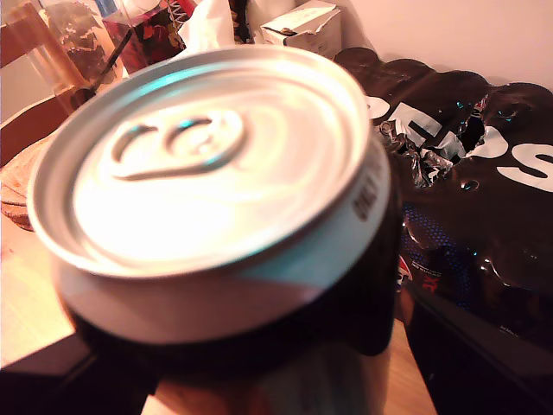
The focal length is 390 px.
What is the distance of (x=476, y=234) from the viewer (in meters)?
0.296

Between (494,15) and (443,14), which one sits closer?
(494,15)

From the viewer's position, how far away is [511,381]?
0.257 feet

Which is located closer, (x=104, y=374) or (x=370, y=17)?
(x=104, y=374)

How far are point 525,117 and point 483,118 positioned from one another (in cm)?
3.6

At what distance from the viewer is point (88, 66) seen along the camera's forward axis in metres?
0.706

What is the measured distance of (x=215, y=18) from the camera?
48.8cm

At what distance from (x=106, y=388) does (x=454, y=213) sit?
0.939ft

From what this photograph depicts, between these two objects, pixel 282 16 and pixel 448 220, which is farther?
pixel 282 16

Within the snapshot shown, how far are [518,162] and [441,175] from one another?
6.7cm

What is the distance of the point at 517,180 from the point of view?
1.067ft

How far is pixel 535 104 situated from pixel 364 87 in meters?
0.168

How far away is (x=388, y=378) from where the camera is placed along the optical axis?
350mm

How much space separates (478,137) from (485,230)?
131 mm

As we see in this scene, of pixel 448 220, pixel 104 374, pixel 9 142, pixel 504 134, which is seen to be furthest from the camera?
pixel 9 142

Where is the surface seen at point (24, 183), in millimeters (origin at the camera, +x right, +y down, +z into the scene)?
(-350, -35, 533)

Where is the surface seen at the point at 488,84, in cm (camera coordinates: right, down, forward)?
(22.0, -13.4, 42.0)

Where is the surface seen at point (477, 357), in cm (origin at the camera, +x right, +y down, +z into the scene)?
(4.4, 3.3, 8.9)

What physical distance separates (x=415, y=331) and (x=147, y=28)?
2.263 feet

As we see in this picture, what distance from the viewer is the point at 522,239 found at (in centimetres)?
28.8

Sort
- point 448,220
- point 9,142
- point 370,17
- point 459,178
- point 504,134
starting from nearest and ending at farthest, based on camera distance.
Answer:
point 448,220 < point 459,178 < point 504,134 < point 370,17 < point 9,142

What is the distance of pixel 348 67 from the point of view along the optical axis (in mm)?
474

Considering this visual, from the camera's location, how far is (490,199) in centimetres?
31.6
